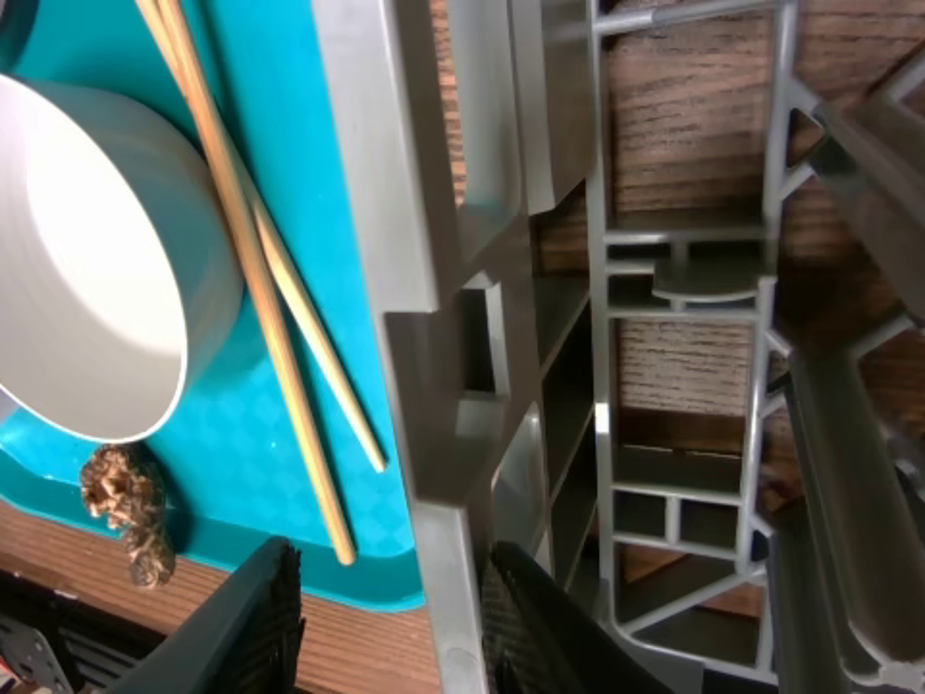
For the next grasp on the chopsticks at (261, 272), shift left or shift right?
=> left
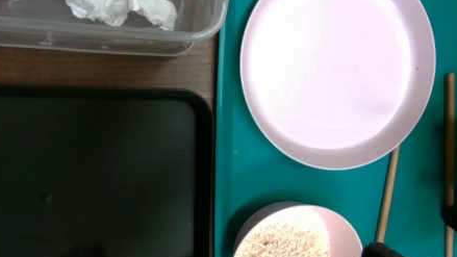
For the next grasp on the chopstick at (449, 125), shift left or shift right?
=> right
